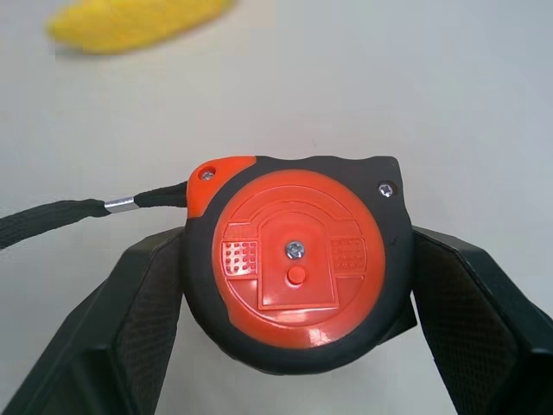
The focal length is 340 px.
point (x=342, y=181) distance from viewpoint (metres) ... 0.09
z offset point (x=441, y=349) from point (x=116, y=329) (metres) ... 0.02
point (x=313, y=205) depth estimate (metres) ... 0.09
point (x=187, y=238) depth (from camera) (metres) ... 0.09
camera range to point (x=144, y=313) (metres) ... 0.07
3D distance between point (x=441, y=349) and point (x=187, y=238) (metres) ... 0.07
